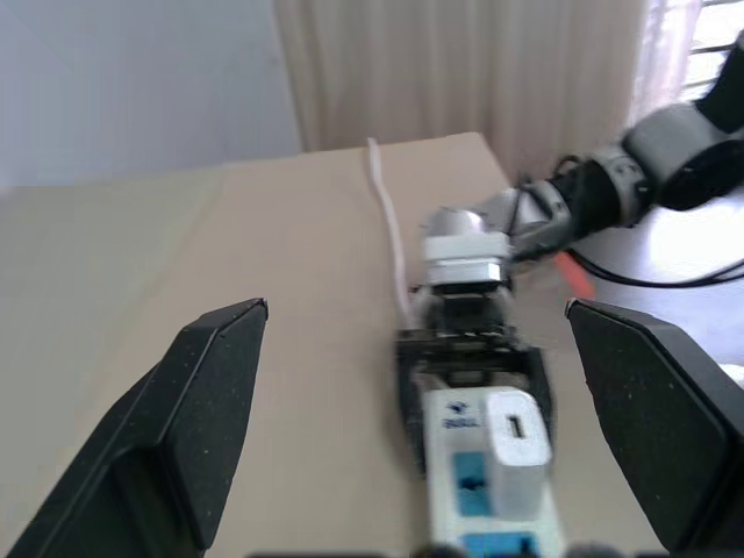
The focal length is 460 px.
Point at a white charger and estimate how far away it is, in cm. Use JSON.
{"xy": [520, 453], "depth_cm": 19.7}
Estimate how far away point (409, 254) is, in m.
0.455
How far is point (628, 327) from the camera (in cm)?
7.9
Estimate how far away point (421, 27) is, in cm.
118.8
